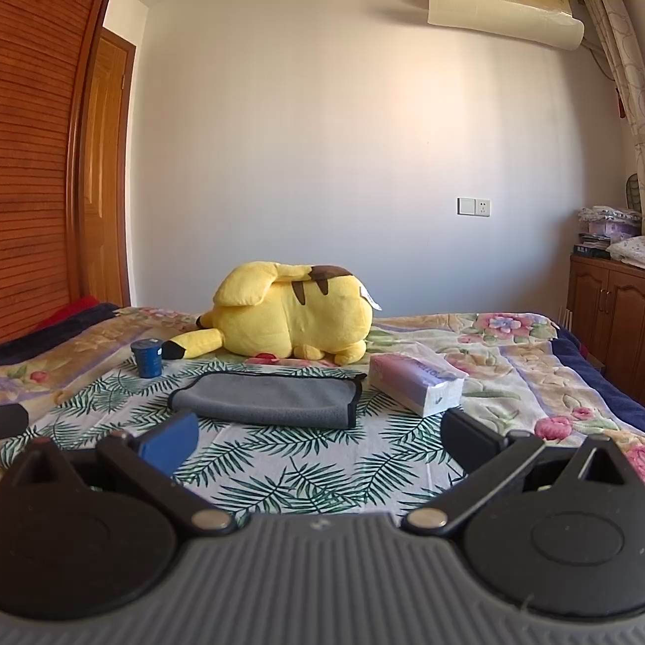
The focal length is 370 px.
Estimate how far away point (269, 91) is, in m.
1.650
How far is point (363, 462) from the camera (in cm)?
43.4
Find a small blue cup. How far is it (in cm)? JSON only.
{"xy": [147, 350], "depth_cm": 65.2}
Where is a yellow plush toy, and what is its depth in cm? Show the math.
Location: (271, 307)
Edges: (270, 353), (273, 262)
Size in pixels = √((273 - 270)² + (353 - 262)²) = 91 px
Actual size ≈ 21.6 cm
Distance = focal length · actual size / size in pixels = 370 · 21.6 / 91 = 87.8 cm
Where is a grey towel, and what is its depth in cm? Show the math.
Location: (263, 399)
Edges: (168, 398), (357, 401)
Size in pixels = √((357 - 168)² + (401 - 398)²) = 189 px
Actual size ≈ 29.9 cm
Distance = focal length · actual size / size in pixels = 370 · 29.9 / 189 = 58.5 cm
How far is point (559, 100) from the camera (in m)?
1.412
